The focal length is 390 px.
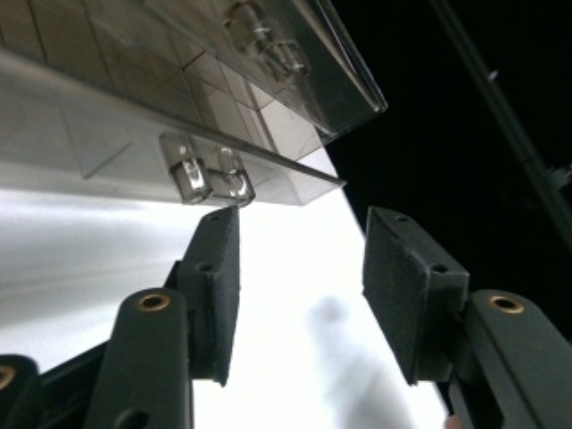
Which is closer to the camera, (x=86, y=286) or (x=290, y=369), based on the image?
(x=86, y=286)

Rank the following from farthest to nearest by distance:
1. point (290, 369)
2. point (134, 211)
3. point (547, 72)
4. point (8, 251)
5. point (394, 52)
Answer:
1. point (394, 52)
2. point (547, 72)
3. point (290, 369)
4. point (134, 211)
5. point (8, 251)

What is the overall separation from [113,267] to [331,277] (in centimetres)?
22.8

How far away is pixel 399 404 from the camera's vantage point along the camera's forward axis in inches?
13.95

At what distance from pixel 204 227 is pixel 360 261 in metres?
0.370

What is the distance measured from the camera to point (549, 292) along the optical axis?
3.356 ft

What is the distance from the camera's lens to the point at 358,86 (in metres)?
0.172

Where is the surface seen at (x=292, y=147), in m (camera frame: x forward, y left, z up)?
(0.216, -0.003, 0.037)

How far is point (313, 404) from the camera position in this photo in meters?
0.227

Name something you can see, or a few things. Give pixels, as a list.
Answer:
- clear organizer box [72, 108]

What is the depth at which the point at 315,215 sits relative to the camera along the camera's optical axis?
1.236 feet

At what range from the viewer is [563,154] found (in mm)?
1025

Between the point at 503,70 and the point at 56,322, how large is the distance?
1.247 m

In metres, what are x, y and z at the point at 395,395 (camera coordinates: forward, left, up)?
(0.359, -0.100, -0.167)

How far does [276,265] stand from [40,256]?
0.160 metres

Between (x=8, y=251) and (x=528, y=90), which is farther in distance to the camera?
(x=528, y=90)

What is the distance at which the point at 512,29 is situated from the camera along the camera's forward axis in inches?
42.32

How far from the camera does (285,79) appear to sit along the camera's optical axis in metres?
0.123
